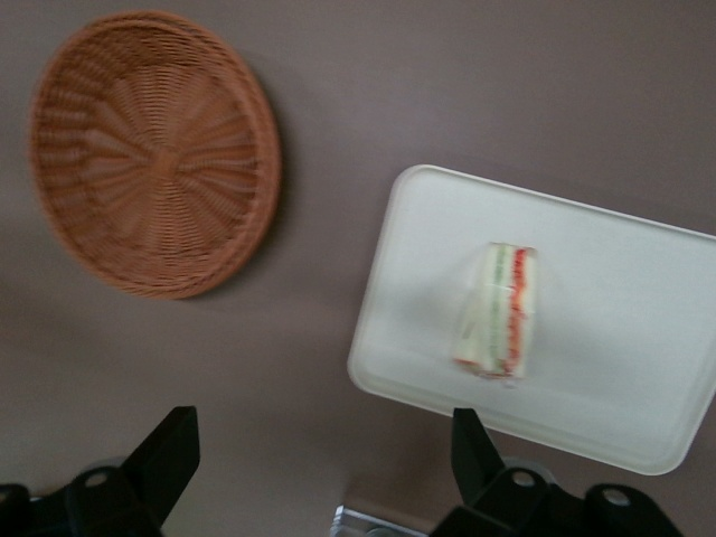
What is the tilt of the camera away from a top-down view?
13°

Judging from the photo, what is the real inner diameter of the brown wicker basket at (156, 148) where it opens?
0.27 metres

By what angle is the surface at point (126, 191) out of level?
1°

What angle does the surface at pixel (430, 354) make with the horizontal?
1°

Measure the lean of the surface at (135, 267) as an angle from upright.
35°

